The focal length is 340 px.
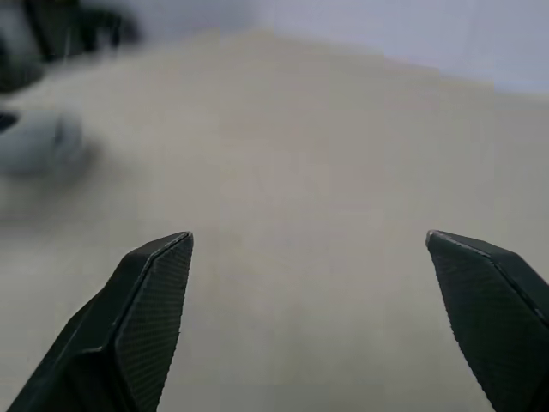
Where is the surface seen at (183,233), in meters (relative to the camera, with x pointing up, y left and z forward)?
(-0.007, 0.026, 0.101)

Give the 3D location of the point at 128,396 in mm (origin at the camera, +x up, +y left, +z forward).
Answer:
(-33, 26, 60)

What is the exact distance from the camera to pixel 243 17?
86.6cm

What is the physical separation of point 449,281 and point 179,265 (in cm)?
7.2

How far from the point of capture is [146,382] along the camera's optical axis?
6.6 centimetres

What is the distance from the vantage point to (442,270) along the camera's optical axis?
0.305 ft

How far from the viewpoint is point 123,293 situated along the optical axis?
6.5 centimetres

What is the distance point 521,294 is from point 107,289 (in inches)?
3.14

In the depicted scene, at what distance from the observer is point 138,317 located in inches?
2.51

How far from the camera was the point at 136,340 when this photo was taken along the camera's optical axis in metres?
0.063

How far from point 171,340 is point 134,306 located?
2.4cm

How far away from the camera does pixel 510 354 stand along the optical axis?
6.5 cm

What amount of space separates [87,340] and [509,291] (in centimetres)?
7.8

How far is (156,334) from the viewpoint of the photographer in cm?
7.2

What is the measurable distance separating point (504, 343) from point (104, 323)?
7.6 centimetres

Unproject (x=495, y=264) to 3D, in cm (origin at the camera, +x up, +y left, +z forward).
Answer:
(-1.2, -4.7, 7.1)

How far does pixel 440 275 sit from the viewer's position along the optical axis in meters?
0.094
